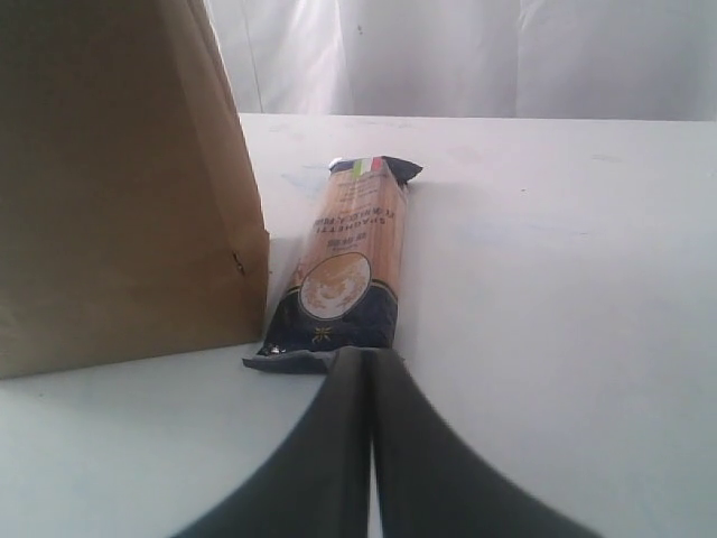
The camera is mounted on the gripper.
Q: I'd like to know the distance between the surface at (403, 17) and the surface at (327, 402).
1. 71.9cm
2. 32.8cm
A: 1. 71.9cm
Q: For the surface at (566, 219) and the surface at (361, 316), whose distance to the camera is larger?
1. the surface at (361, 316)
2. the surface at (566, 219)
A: 2. the surface at (566, 219)
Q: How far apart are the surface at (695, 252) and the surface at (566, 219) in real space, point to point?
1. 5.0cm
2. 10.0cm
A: 2. 10.0cm
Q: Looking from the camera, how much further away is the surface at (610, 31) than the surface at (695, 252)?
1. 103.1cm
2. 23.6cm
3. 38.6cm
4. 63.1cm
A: 2. 23.6cm
